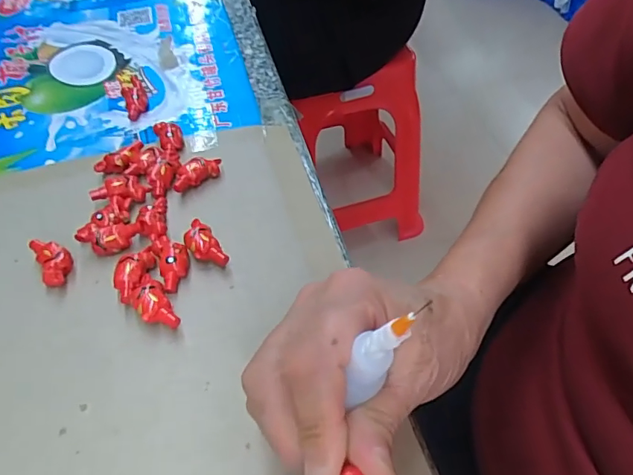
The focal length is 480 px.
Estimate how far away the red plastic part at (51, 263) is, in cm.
29.0
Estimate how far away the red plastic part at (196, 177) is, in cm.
33.5
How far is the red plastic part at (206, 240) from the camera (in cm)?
29.4
